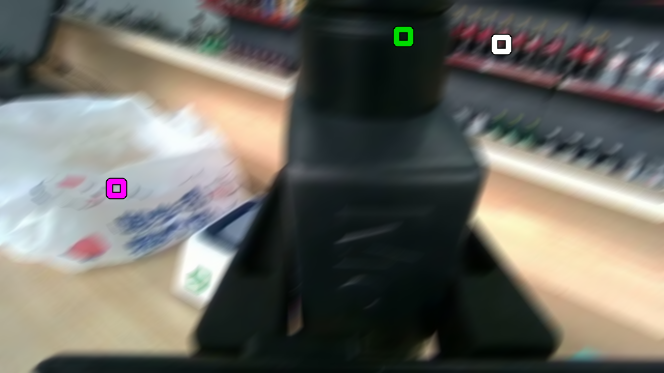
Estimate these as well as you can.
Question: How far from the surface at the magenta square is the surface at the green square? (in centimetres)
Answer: Roughly 33.9 cm.

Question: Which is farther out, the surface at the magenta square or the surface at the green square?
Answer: The surface at the magenta square.

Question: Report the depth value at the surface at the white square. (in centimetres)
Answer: Roughly 171.5 cm.

